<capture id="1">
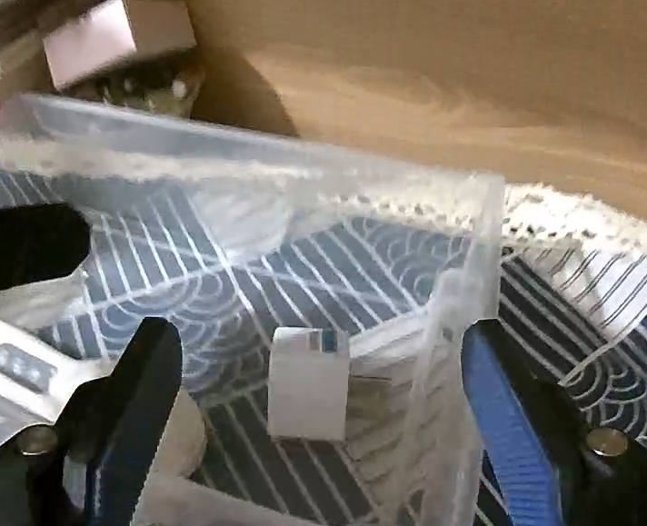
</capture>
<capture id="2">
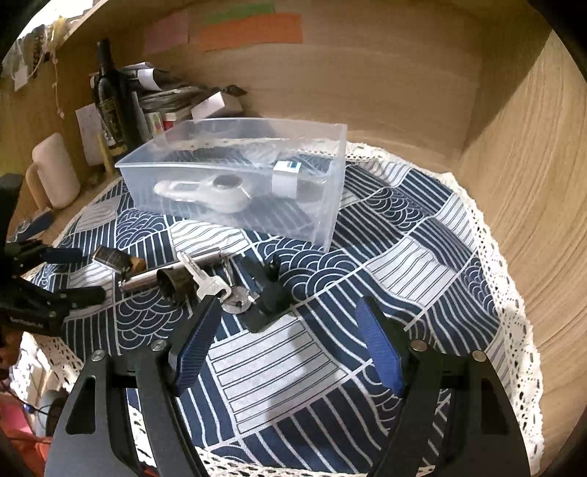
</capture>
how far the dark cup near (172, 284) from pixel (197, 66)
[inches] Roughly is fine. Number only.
17
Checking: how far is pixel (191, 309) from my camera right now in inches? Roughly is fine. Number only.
6
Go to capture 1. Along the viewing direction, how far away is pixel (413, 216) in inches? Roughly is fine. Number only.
12
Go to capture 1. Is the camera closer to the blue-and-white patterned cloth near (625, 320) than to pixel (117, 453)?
no
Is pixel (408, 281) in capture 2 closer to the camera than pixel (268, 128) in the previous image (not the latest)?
yes
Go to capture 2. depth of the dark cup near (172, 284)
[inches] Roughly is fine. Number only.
6
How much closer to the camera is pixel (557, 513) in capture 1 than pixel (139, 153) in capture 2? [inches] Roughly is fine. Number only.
6
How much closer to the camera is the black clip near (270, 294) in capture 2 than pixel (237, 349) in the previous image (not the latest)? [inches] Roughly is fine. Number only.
4
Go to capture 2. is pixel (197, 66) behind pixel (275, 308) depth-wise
yes
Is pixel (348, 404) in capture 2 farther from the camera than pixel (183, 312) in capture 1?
no
